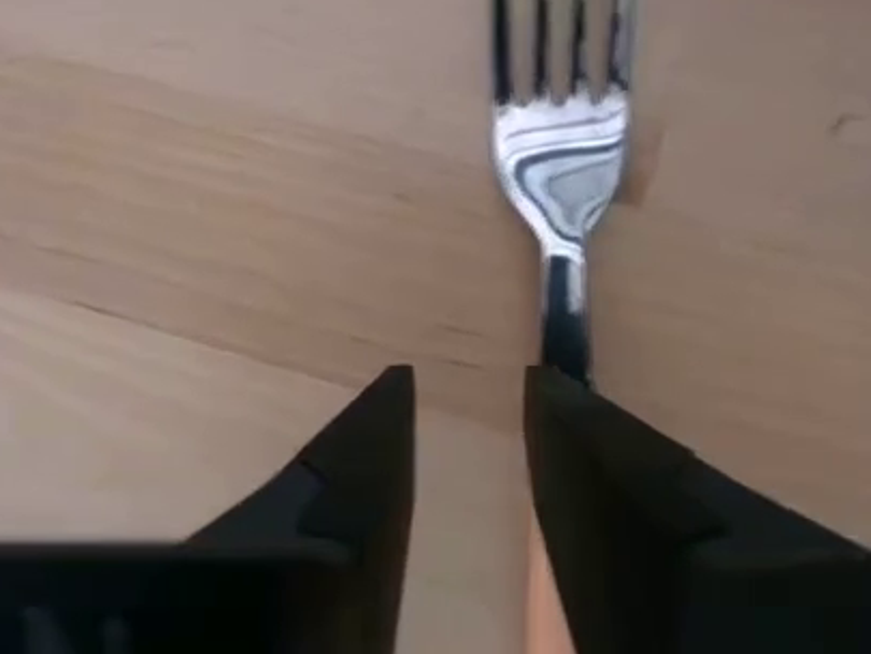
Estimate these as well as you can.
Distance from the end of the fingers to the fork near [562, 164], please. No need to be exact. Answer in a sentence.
Measured at the fingertips, my distance to the fork near [562, 164] is 43mm.
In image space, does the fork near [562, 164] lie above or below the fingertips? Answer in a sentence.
In the camera image, the fork near [562, 164] is above the fingertips.
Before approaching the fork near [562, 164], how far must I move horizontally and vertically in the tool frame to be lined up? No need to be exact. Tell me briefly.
Go 16mm right and 31mm up.
